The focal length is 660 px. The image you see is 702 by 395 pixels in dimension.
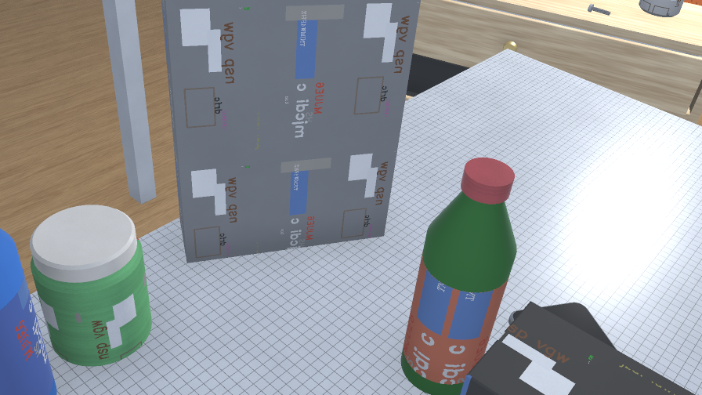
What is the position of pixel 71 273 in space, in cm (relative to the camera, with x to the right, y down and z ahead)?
(-17.5, 4.7, 41.6)

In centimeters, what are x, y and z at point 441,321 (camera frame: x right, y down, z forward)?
(6.0, 8.2, 43.7)

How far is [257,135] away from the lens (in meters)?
0.51

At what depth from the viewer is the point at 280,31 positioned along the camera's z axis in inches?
18.23

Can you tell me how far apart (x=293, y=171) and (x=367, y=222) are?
9.7cm

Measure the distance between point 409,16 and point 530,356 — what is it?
0.28m

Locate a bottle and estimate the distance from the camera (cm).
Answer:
[461, 280], 41.1 cm

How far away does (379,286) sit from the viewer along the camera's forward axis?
1.852ft

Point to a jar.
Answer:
(92,284)

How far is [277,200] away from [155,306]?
12.9 centimetres

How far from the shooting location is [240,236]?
0.56 metres

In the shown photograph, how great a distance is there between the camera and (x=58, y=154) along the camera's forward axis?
1.92 metres

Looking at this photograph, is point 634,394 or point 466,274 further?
point 466,274

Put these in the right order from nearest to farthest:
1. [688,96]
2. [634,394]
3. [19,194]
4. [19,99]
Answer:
[634,394], [688,96], [19,194], [19,99]

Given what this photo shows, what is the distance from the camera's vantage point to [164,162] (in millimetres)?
1933

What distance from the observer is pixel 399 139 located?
29.73 inches

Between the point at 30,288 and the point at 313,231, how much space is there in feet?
3.81

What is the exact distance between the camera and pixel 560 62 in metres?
1.30

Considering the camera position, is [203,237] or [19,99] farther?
[19,99]
